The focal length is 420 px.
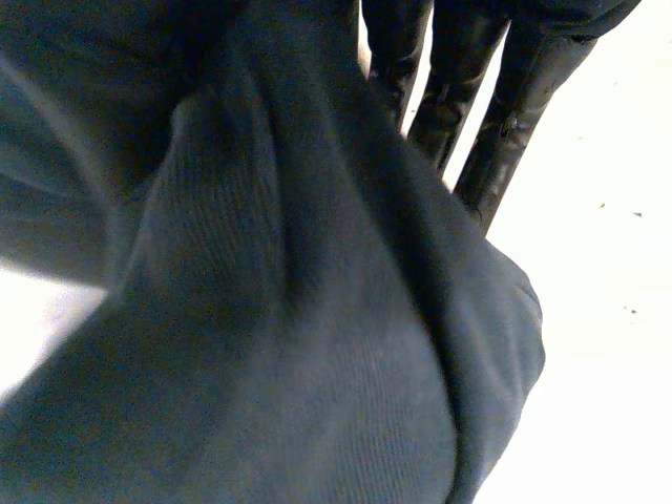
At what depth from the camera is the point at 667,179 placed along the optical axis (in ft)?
1.587

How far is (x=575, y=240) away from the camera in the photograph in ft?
1.754

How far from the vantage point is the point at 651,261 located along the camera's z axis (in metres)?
0.488

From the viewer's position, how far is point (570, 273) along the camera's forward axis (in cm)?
53.7

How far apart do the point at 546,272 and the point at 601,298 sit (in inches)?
2.75

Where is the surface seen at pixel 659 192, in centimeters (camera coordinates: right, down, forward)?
(38.9, -6.7, 48.7)

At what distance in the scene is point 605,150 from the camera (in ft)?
1.707

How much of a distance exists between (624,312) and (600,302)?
2.7 cm

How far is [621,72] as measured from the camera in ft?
1.689

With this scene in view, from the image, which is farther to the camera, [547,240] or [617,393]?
[547,240]

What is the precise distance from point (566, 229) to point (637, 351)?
167 mm

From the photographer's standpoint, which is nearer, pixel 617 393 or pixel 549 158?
pixel 617 393

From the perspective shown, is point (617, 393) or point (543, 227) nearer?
point (617, 393)

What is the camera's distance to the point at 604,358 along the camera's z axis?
0.510 metres

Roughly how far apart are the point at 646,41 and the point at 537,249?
28.2 centimetres

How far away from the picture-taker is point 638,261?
0.496 m

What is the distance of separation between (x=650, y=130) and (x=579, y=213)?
123 millimetres

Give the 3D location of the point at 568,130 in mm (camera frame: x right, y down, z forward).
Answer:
(314, -157, 546)

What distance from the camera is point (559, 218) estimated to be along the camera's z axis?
0.547 m

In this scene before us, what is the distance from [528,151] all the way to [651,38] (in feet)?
0.599

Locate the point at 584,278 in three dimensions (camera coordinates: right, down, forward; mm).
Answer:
(323, 39, 527)
